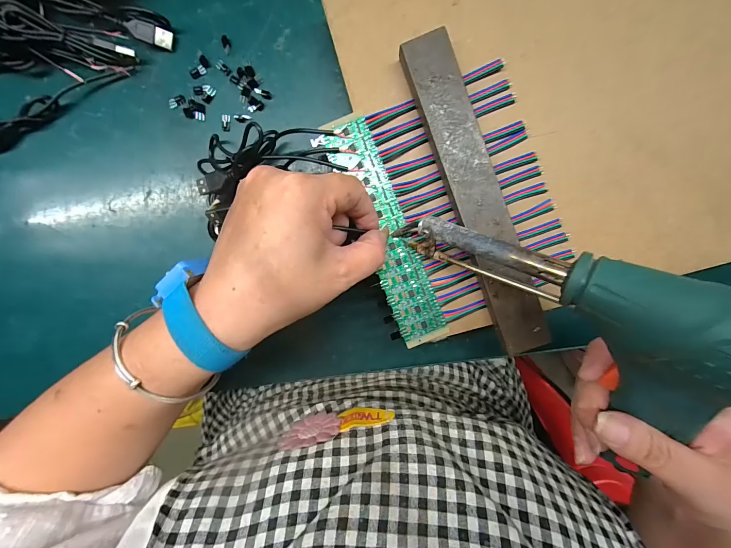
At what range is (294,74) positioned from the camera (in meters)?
0.265

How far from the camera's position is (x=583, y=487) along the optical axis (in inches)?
8.13

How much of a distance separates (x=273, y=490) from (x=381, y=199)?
18.6 centimetres

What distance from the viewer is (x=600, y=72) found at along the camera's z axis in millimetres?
219

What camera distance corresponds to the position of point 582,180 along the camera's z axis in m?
0.226

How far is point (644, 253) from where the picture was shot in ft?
0.735

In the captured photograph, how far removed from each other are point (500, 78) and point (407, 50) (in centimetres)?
6.6

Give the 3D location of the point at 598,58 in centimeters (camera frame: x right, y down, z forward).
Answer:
(15.3, -14.1, 21.7)

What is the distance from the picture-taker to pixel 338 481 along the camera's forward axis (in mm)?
180

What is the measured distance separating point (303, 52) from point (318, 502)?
1.013 ft

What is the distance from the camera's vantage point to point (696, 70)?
218 millimetres

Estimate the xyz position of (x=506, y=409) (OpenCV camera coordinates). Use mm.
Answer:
(136, 131, 322)

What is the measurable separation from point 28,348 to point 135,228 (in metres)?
0.150

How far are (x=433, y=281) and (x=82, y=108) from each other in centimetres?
32.1

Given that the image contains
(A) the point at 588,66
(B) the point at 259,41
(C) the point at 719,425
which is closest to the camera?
(C) the point at 719,425

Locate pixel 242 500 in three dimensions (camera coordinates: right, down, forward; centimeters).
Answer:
(-6.5, 12.0, 17.6)

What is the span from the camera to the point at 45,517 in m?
0.189

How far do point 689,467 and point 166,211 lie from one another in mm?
373

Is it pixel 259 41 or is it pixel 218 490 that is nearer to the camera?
pixel 218 490

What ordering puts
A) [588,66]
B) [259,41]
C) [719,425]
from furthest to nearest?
[259,41] → [588,66] → [719,425]

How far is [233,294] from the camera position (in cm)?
16.3

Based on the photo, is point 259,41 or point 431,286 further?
point 259,41

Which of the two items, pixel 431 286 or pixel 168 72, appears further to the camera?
pixel 168 72
